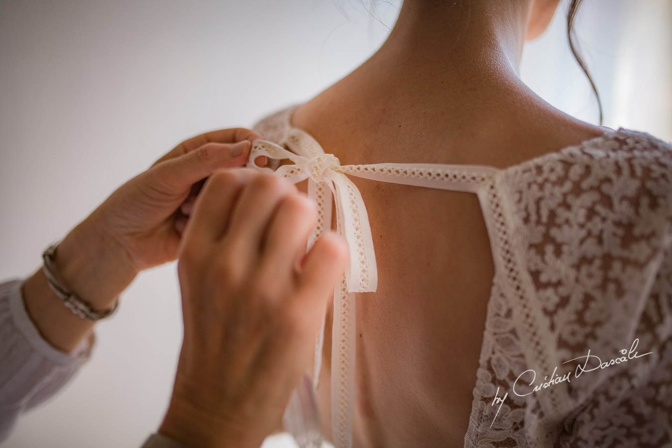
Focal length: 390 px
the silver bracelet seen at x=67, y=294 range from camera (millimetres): 264
